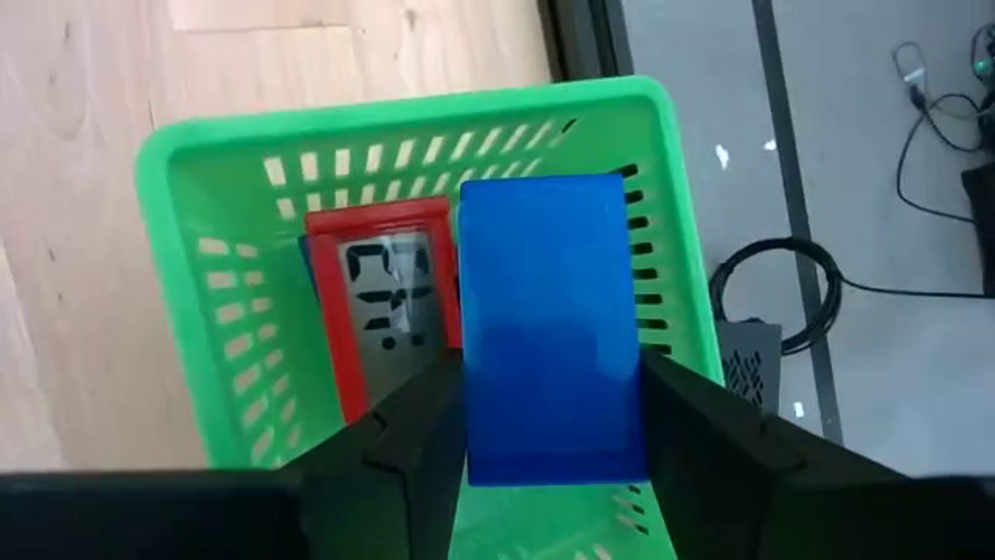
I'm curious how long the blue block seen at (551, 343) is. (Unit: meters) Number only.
0.058
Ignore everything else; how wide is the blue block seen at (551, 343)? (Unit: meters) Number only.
0.033
